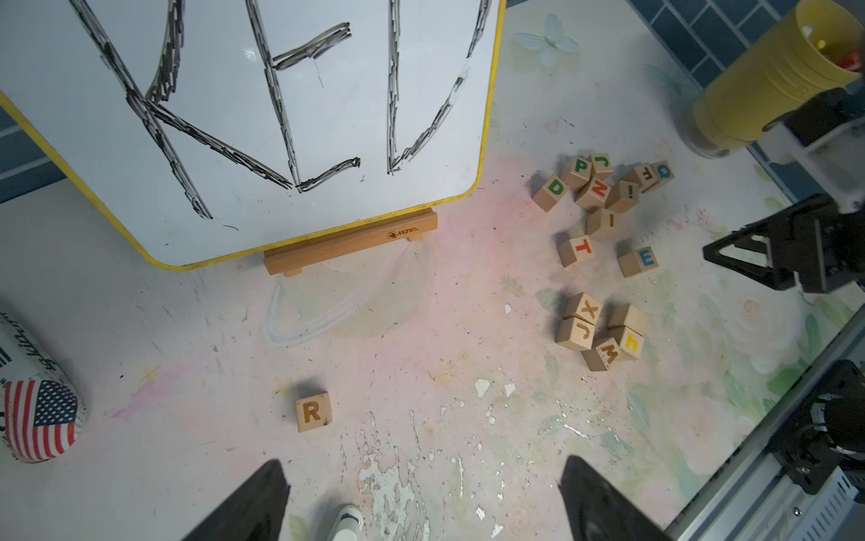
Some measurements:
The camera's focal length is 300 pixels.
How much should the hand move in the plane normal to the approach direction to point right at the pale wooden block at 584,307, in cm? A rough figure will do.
20 cm to the right; 10 cm down
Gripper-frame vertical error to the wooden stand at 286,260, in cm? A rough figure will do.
3 cm down
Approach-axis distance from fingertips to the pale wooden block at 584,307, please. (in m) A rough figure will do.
roughly 0.26 m
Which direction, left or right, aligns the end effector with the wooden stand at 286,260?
left
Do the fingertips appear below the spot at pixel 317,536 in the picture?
no
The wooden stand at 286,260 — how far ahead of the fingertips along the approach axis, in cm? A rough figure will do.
roughly 23 cm
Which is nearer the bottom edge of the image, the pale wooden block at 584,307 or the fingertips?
the fingertips
